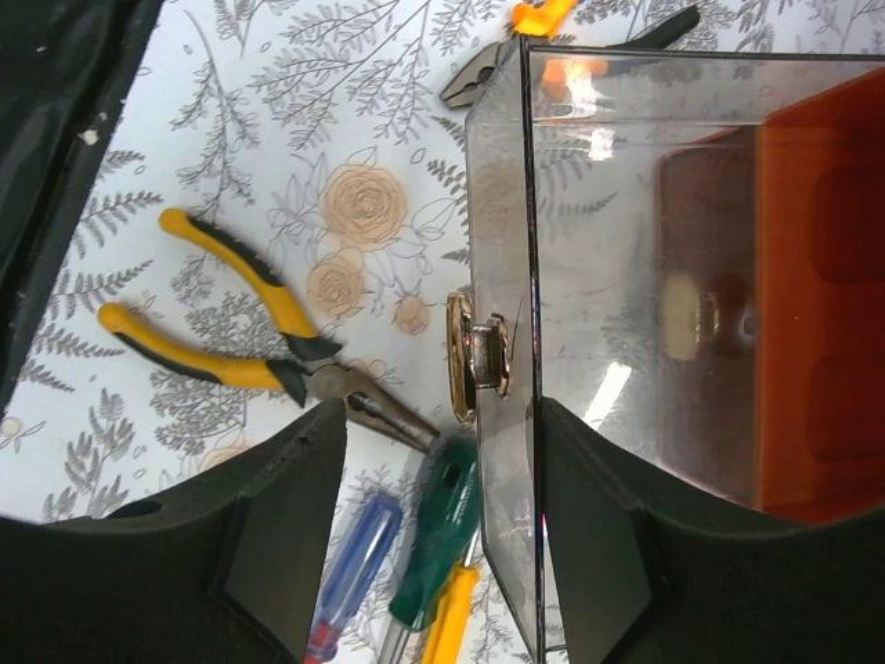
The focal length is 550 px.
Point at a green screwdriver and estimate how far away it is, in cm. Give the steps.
Position in the image: (450, 501)
Edges: (415, 631), (469, 440)
Size in pixels = √((469 - 415)² + (631 - 440)²) = 198 px
True size ≈ 9.7 cm
Depth = focal length × true size / size in pixels = 550 × 9.7 / 198 = 26.9 cm
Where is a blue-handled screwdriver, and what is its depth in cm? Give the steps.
Position in the image: (374, 536)
Edges: (332, 572), (367, 589)
Size in pixels = √((367 - 332)² + (589 - 572)²) = 39 px
True size ≈ 1.9 cm
Depth = focal length × true size / size in pixels = 550 × 1.9 / 39 = 26.8 cm
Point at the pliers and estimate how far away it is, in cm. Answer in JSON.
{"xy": [309, 372], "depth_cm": 25.5}
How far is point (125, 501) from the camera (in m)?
0.253
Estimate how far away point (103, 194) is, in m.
0.240
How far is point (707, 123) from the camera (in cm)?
21.6
